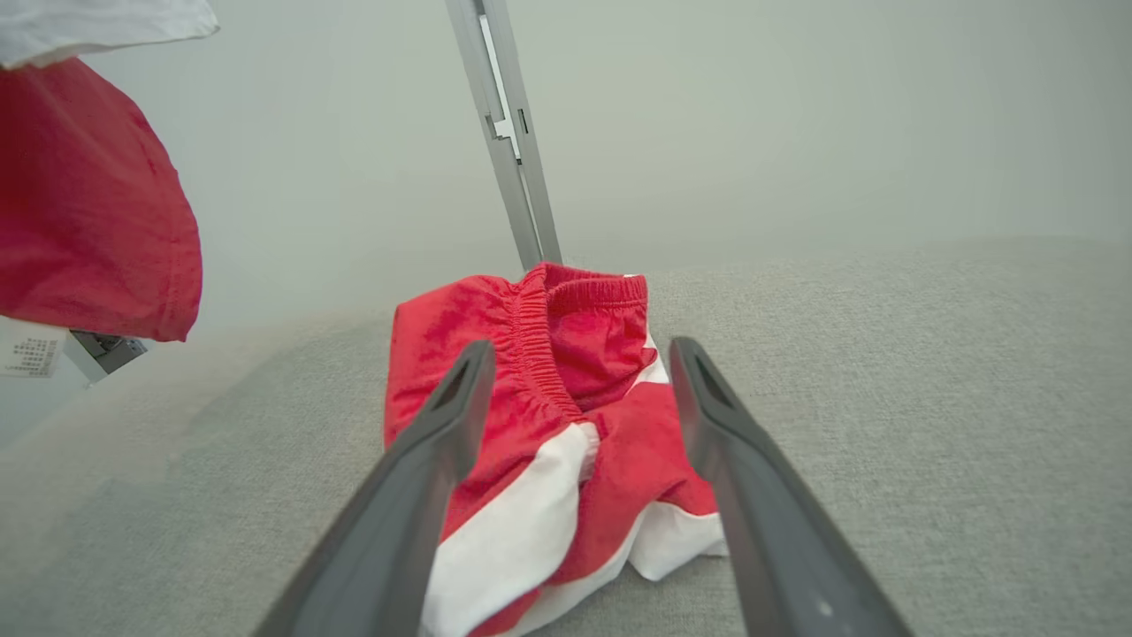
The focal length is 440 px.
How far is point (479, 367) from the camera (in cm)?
9.7
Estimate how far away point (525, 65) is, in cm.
60.4
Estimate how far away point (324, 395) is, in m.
0.324
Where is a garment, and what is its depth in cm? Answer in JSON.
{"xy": [634, 507], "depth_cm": 15.8}
